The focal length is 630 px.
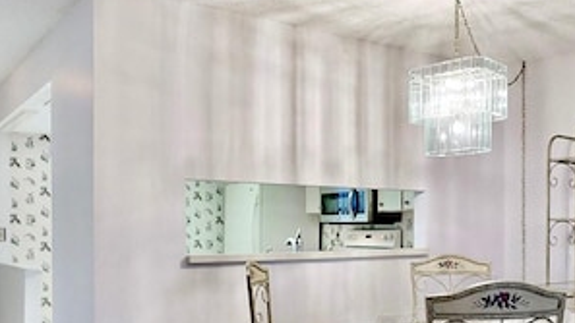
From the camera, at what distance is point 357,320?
3.85 metres

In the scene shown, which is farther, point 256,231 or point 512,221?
point 512,221

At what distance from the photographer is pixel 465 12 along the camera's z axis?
11.9 feet

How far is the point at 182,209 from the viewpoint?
11.1 feet

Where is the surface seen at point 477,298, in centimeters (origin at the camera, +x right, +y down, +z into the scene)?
(57, 42, 185)

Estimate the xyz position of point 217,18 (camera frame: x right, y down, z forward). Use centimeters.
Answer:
(-37, -77, 361)

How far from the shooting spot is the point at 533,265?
4.43 meters

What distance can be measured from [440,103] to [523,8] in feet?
3.21

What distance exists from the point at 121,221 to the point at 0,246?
10.2 ft

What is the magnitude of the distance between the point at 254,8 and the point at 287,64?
0.42m

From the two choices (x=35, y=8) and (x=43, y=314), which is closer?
(x=35, y=8)

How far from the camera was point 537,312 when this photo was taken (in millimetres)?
1863

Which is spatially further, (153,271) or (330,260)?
(330,260)

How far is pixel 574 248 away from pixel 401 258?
120 cm

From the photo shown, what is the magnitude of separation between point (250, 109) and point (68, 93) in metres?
0.98

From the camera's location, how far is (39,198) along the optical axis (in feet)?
18.6

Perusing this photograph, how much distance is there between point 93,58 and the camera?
3.22 m

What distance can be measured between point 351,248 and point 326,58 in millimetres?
1219

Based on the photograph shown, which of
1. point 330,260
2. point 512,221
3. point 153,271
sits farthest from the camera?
point 512,221

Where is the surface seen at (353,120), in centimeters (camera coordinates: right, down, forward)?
(43, -25, 413)

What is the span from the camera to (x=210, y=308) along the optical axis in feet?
11.1

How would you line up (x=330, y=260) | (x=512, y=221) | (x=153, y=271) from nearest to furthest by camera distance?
(x=153, y=271) < (x=330, y=260) < (x=512, y=221)

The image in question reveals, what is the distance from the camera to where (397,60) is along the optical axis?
438 centimetres
